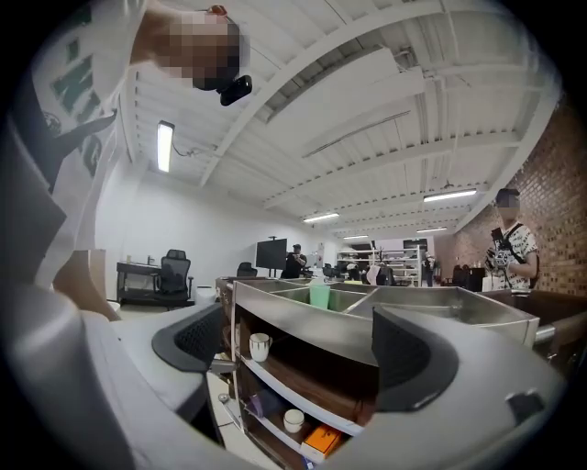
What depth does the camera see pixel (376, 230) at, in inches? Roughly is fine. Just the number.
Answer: 181
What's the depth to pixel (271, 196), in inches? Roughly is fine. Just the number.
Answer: 150
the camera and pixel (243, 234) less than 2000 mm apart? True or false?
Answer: False.
